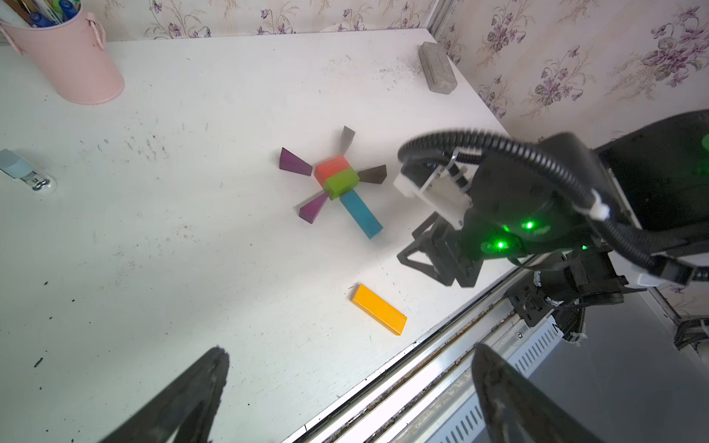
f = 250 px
**Question:** Report the point-to-point distance between point <382, 335> and point <477, 324>. [metres] A rough figure will do.
**Answer:** around 0.18 meters

**Question:** How far from the camera would you say point <316, 106> is? [metres] A rough figure will do.
**Answer:** around 0.54 meters

**Question:** How do point <84, 53> and point <491, 126> compare, which is closer to the camera?
**Answer:** point <84, 53>

**Question:** I'd like to know which is nearer the camera: point <477, 324> or point <607, 149>.
**Answer:** point <607, 149>

**Question:** What's the range from the camera to point <94, 89>? [metres] A rough figure will do.
**Answer:** around 0.40 meters

**Question:** How far does the camera sit from point <382, 335>? [metres] A rough figure will do.
**Answer:** around 0.39 meters

**Question:** Find the real distance, not the image one, between point <94, 89> and point <607, 149>. [metres] A rough figure will do.
**Answer:** around 0.66 meters

